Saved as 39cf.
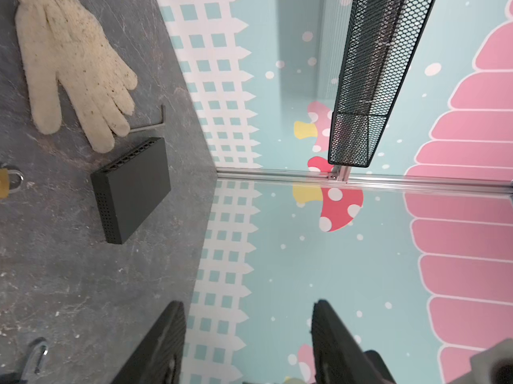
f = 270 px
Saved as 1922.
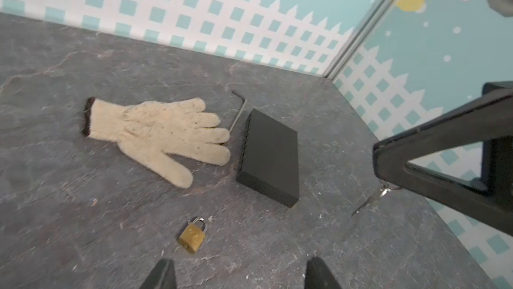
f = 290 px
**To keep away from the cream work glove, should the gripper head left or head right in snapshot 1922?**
right

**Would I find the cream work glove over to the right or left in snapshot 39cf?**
left

